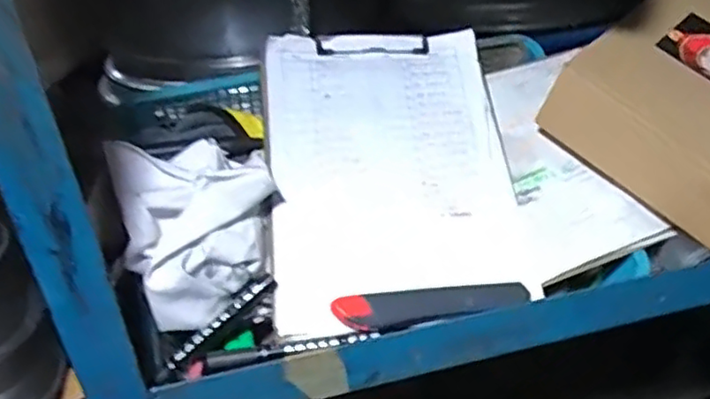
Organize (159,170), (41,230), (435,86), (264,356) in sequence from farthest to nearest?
(435,86) > (159,170) > (264,356) > (41,230)

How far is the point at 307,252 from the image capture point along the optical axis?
567mm

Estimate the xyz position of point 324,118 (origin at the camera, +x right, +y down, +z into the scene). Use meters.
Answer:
(-0.028, -0.075, 0.627)

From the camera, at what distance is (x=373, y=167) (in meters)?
0.615

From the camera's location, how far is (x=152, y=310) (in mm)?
536

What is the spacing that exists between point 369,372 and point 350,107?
252mm

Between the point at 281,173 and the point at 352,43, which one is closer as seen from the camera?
the point at 281,173

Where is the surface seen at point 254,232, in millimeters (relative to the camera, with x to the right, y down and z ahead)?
(-84, 28, 563)

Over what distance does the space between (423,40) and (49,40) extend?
0.358m

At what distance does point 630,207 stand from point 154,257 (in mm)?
419

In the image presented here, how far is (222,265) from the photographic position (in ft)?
1.791

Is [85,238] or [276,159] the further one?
[276,159]

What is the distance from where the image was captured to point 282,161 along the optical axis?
0.612 metres

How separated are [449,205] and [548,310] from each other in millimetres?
124

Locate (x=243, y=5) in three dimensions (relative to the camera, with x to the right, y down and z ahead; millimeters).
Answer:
(-156, -271, 938)

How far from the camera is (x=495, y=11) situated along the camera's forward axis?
52.60 inches

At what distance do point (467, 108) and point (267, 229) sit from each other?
0.234 m

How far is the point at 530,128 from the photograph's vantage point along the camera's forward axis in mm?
657

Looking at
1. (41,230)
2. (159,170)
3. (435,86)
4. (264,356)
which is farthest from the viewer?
(435,86)

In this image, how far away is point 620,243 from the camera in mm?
601

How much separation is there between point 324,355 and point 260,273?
0.089m

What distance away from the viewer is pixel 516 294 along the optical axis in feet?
1.815

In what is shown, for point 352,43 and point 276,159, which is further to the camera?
point 352,43
